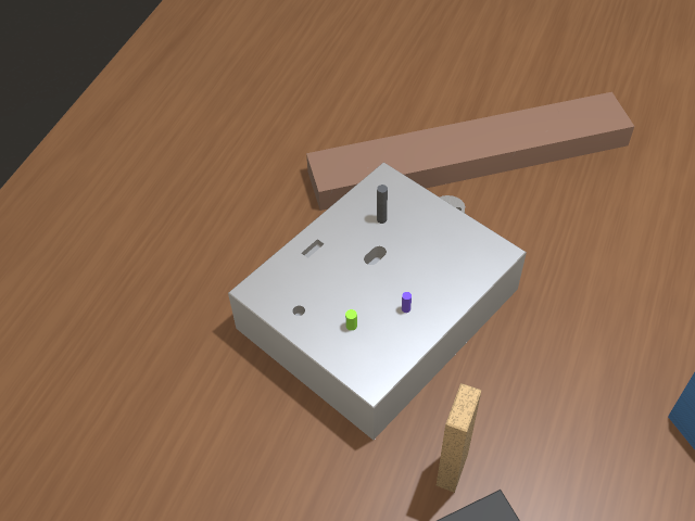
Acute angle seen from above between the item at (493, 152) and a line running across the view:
15°
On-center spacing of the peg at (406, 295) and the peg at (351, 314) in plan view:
3.1 centimetres
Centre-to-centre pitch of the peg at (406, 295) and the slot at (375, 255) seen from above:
4.0 centimetres
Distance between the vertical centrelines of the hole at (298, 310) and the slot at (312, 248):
4.3 centimetres
